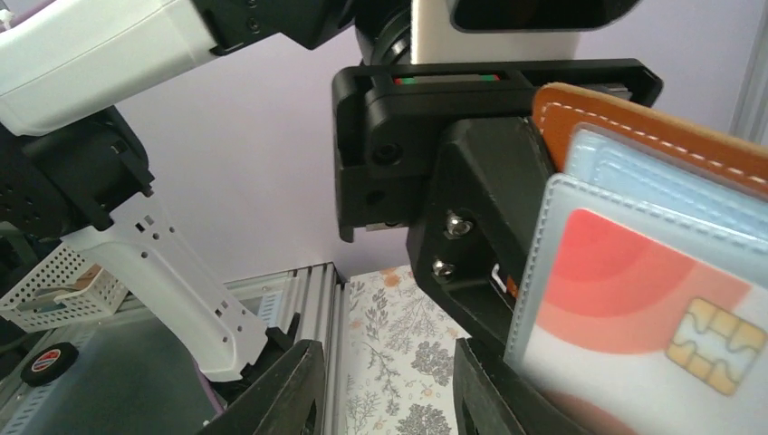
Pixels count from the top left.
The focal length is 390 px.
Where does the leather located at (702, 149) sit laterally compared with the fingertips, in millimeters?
right by 47 millimeters

